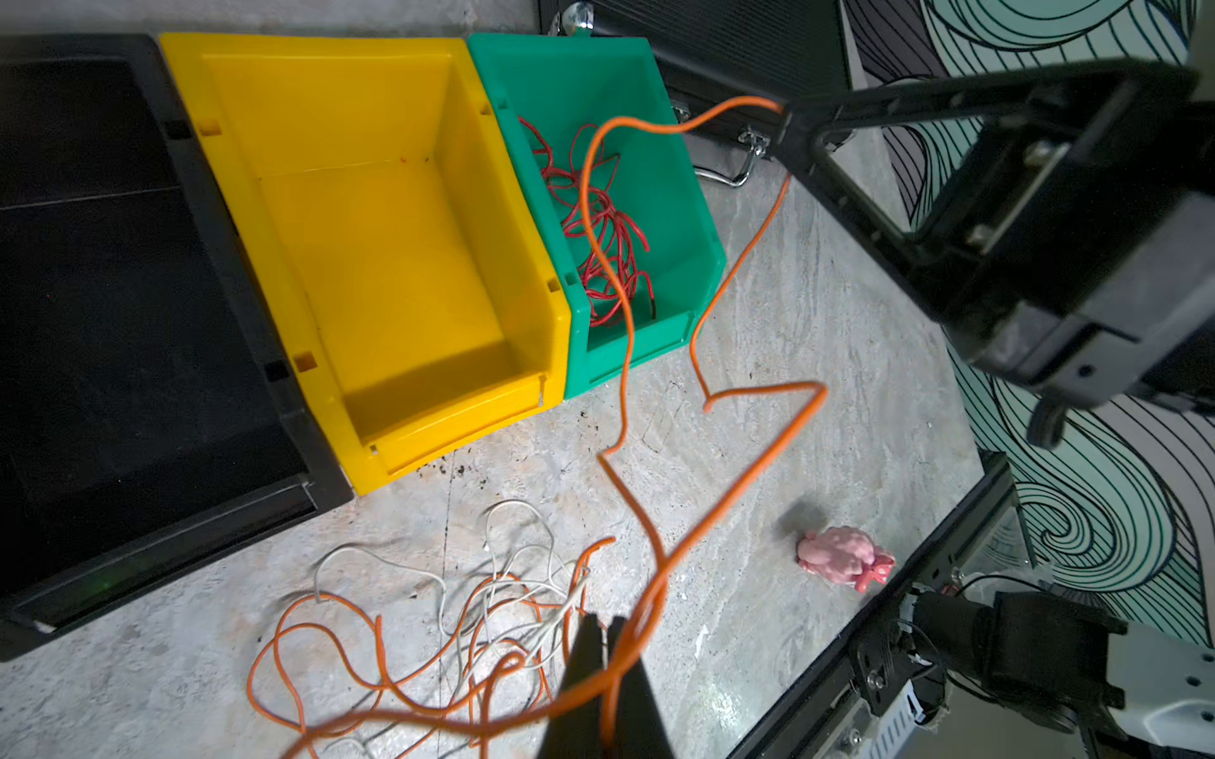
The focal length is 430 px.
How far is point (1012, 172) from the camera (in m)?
0.115
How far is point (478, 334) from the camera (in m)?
0.272
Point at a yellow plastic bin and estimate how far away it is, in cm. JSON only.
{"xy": [356, 151], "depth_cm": 24.0}
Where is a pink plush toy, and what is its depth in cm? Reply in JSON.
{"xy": [837, 555], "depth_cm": 33.9}
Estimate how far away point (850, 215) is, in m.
0.141
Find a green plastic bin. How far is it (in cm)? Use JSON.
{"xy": [567, 83], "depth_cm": 25.9}
